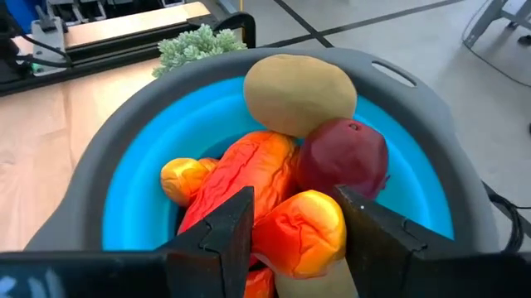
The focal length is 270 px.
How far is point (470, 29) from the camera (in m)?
2.296
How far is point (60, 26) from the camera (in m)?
0.539
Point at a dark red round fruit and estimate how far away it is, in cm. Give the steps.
Position in the image: (344, 157)
Edge pixels: (299, 150), (387, 162)
Apparent span = sqrt((387 - 299)^2 + (162 - 150)^2) = 89 px
Real span ≈ 4.3 cm
Depth = focal length * real span / apparent span = 270 * 4.3 / 89 = 13.0 cm
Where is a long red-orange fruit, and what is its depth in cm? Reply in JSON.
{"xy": [241, 179], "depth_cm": 15.2}
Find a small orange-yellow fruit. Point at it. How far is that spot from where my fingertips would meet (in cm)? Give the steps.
Where the fingertips would meet: at (292, 195), depth ≈ 10.9 cm
Small orange-yellow fruit: at (184, 175), depth ≈ 16.0 cm
Forward = object depth - fingertip depth = 16.0 - 10.9 = 5.1 cm
Right of the fingertips ≈ -6.0 cm
Down from the fingertips ≈ -0.3 cm
Distance = sqrt(forward^2 + right^2 + down^2) = sqrt(5.1^2 + (-6.0)^2 + (-0.3)^2) = 7.9 cm
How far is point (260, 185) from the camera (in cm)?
15.1
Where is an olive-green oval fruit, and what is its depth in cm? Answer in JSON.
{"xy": [299, 93], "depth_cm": 15.0}
